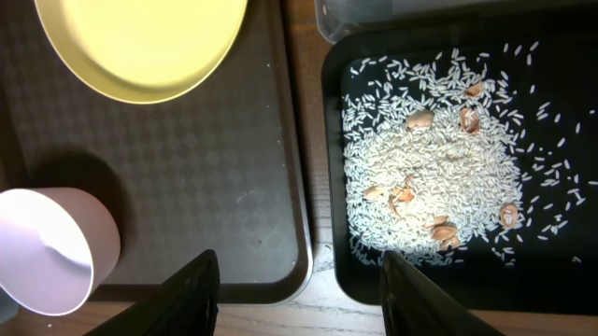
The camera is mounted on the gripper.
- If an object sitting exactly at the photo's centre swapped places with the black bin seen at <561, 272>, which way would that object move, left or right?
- right
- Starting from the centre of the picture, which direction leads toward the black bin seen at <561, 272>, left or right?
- right
